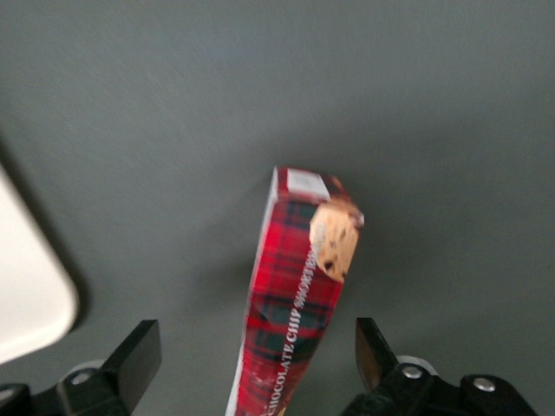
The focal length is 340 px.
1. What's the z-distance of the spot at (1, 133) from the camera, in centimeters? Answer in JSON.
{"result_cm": 21.2}
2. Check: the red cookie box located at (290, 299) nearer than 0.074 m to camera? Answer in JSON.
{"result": false}
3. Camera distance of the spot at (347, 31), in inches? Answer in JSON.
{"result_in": 8.3}
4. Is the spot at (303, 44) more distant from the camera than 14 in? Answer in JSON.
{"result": false}
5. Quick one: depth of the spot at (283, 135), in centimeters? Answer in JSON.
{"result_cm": 22.5}
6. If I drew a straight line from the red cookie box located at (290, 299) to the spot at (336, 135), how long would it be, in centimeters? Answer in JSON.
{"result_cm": 11.8}
